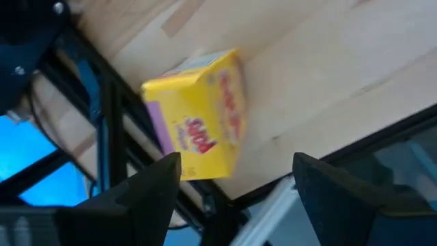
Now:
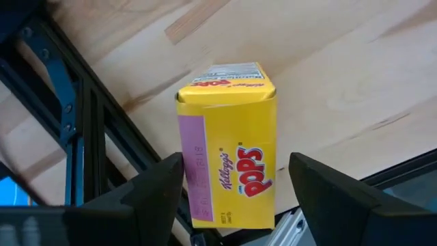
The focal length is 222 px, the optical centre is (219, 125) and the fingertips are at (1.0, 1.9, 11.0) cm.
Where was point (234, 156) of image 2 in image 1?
[184, 126]
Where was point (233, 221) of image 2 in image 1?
[196, 173]
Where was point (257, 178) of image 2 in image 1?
[204, 139]
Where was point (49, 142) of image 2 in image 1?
[87, 126]
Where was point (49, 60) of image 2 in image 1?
[78, 60]
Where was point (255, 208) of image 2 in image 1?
[207, 162]
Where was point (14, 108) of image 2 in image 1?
[59, 101]
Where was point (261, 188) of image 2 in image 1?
[208, 147]
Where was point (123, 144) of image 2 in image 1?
[141, 124]
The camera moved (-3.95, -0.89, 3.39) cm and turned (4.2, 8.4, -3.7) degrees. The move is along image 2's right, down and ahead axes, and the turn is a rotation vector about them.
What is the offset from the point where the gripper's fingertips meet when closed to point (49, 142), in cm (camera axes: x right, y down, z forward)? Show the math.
Same point in image 1: (87, 126)
Lens distortion: small
With the camera's turn undone = (87, 126) rotated by (-4.2, -8.4, 3.7) degrees = (38, 133)
Disparity in x = 38 − 49 = -11 px
Pixels from centre = 38 − 219 = -181 px
Depth = (focal length × move right − pixels from centre × move ahead) ÷ disparity = (222 × (-3.95) − (-181) × 3.39) ÷ (-11) = (-876.9 − (-613.59)) ÷ (-11) = -263.31 ÷ (-11) = 23.9 cm
Right of the camera ≈ -18.6 cm
Down from the camera ≈ 1.9 cm
Offset = (right, down, depth) − fingertips = (-18.6, 1.9, 23.9) − (1.0, 1.9, 11.0) = (-19.6, 0.0, 12.9) cm
Is that point where the fingertips would close? no
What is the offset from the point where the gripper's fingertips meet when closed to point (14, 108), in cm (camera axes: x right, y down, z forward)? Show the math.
Same point in image 1: (59, 101)
Lens distortion: small
With the camera's turn undone = (59, 101) rotated by (-4.2, -8.4, 3.7) degrees = (7, 103)
Disparity in x = 7 − 14 = -7 px, too small to triangulate
Depth by eye ≈ 21.9 cm
Right of the camera ≈ -20.5 cm
Down from the camera ≈ -1.6 cm
Offset = (right, down, depth) − fingertips = (-20.5, -1.6, 21.9) − (1.0, 1.9, 11.0) = (-21.5, -3.5, 10.9) cm
Is that point where the fingertips would close? no
